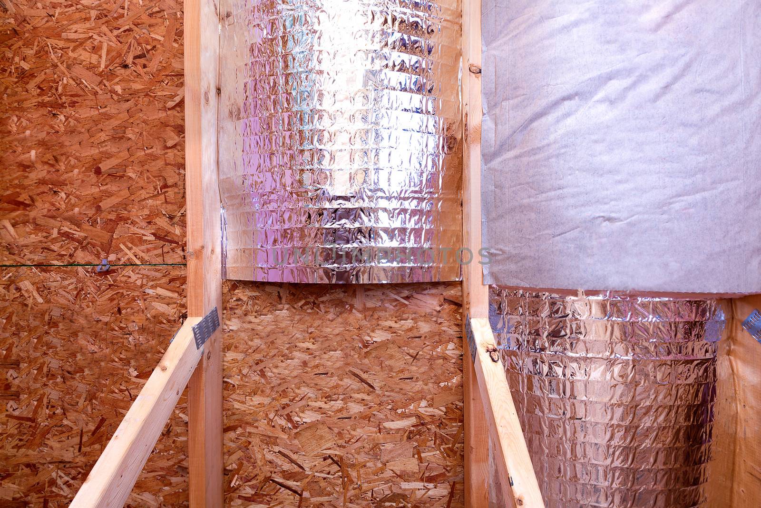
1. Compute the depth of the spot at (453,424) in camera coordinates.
Depth: 112.9 cm.
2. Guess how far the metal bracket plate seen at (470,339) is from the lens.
The camera is 103.0 cm from the metal bracket plate seen at (470,339).
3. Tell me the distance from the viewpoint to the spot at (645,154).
Somewhere near 93.2 cm.
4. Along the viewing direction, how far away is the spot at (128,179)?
It's roughly 119.1 cm from the lens.
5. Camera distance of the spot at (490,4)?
The spot at (490,4) sits about 104.5 cm away.
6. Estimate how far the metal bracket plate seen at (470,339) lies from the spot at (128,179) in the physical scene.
Roughly 86.2 cm in a straight line.
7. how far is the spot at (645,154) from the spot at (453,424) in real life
Around 67.4 cm.
